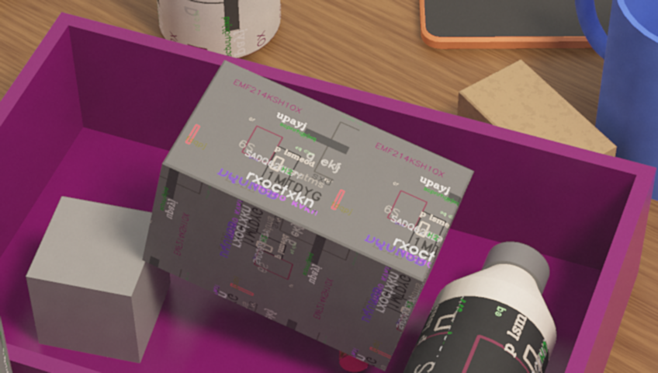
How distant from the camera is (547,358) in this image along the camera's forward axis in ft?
2.82

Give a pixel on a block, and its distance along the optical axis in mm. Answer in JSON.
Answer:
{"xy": [96, 281], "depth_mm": 872}

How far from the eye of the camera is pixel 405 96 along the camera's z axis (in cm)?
102.2

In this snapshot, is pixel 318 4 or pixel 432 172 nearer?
pixel 432 172

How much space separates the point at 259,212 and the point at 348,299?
5.8 centimetres

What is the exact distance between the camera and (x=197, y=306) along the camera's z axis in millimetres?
926

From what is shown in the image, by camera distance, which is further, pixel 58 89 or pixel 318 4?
pixel 318 4

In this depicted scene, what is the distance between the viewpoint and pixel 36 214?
965 mm

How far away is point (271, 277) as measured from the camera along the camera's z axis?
0.85 meters

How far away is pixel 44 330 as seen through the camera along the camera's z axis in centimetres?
90.3

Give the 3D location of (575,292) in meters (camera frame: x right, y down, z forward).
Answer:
(0.118, 0.051, 0.930)

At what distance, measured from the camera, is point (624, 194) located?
0.90 metres

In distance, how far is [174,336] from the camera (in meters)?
0.91

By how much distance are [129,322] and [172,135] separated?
0.442 ft

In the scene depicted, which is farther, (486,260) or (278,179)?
(486,260)

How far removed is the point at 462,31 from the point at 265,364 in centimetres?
23.9

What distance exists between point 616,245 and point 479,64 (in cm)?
21.0

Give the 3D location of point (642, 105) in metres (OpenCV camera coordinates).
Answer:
(0.150, -0.039, 0.934)
